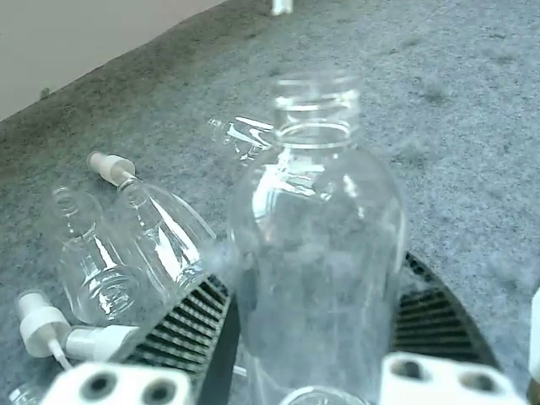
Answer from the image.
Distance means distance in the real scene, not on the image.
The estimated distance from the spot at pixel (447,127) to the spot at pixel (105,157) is 275 mm.
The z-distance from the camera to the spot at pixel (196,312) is 104 mm.
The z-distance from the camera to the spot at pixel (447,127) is 305 mm.
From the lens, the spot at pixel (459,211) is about 246 mm away.
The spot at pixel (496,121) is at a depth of 301 mm.
